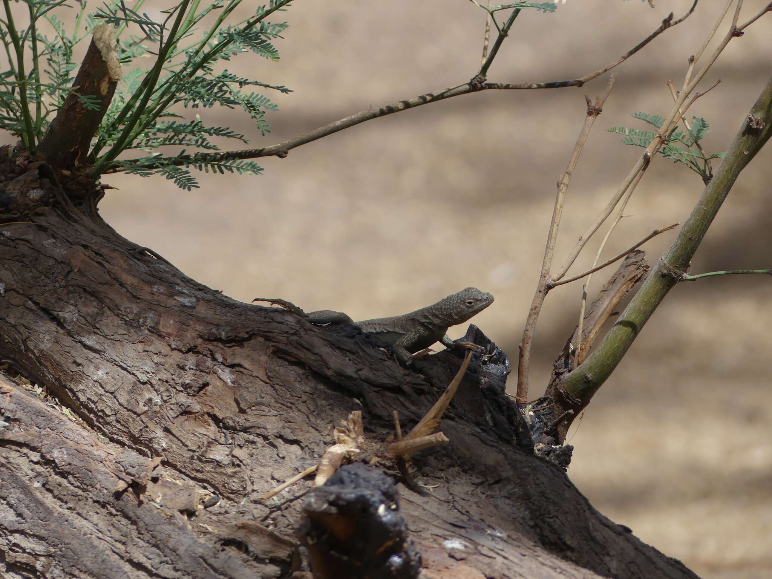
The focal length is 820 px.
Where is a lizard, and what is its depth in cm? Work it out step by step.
Location: (410, 324)
Endpoints: (255, 299), (491, 301)
Size in the image = √((491 − 255)² + (301 − 299)²) = 236 px
Physical size ≈ 12.0 cm
Depth = focal length × physical size ÷ size in the image = 820 × 12.0 ÷ 236 = 41.7 cm
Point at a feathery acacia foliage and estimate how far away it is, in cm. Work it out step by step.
Location: (672, 142)
Endpoints: (610, 126), (722, 157)
Size in the image = √((722 − 610)² + (157 − 126)²) = 116 px
Physical size ≈ 5.7 cm
Depth = focal length × physical size ÷ size in the image = 820 × 5.7 ÷ 116 = 40.3 cm
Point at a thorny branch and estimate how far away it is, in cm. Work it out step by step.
Location: (553, 241)
Endpoints: (518, 403), (613, 74)
Size in the image = √((613 − 518)² + (403 − 74)²) = 342 px
Physical size ≈ 17.0 cm
Depth = focal length × physical size ÷ size in the image = 820 × 17.0 ÷ 342 = 40.8 cm
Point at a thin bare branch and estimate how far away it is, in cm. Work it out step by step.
Location: (400, 106)
Endpoints: (104, 171), (693, 9)
Size in the image = √((693 − 104)² + (171 − 9)²) = 611 px
Physical size ≈ 29.2 cm
Depth = focal length × physical size ÷ size in the image = 820 × 29.2 ÷ 611 = 39.2 cm
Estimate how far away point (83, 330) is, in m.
0.306
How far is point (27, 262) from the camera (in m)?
0.322
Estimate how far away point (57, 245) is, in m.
0.329
